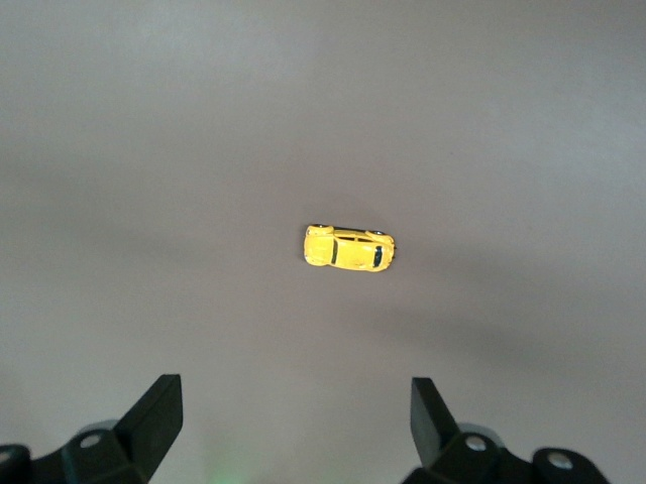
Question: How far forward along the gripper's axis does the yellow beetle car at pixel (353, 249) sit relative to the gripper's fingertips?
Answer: approx. 27.2 centimetres

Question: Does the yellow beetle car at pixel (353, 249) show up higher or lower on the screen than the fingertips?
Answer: higher

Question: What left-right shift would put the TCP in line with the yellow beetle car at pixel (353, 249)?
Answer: right by 4.4 centimetres

